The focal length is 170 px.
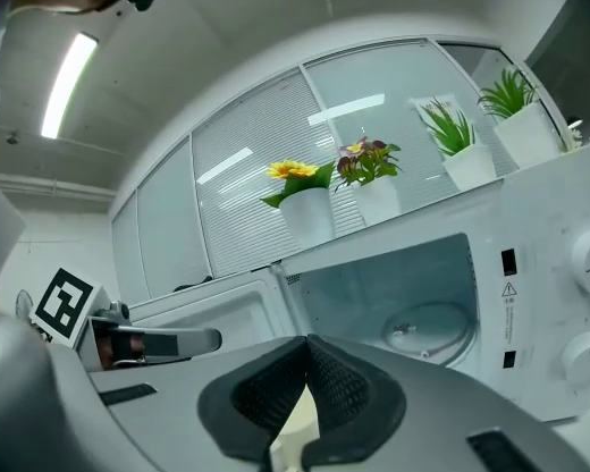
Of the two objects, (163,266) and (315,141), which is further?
(163,266)

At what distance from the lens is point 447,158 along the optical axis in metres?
0.160

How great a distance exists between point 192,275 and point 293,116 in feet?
4.564

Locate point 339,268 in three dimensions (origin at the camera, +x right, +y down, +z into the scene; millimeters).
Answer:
(121, 87, 446)

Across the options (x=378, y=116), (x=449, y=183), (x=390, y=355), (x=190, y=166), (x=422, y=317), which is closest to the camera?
(x=390, y=355)

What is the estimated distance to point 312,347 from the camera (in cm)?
8.9

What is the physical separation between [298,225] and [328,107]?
104.9 centimetres

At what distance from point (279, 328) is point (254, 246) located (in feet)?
2.714

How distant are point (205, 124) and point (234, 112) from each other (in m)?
0.322

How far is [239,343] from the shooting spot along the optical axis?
252 millimetres

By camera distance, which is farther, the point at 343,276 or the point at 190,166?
the point at 190,166

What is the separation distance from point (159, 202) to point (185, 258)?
2.369 ft

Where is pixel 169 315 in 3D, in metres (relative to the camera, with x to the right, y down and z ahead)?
(-0.187, 0.113, 0.208)

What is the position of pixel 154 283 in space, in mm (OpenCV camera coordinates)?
(-1457, 453, 1480)

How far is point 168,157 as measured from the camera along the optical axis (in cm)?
151.8

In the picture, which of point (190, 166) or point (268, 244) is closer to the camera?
point (268, 244)

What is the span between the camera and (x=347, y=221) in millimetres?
885

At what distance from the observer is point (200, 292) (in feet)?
0.790

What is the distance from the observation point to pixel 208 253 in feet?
3.972

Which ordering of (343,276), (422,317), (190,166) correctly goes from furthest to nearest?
(190,166) > (343,276) > (422,317)

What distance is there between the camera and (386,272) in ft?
1.348

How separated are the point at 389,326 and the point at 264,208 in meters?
0.928

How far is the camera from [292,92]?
106.2 cm
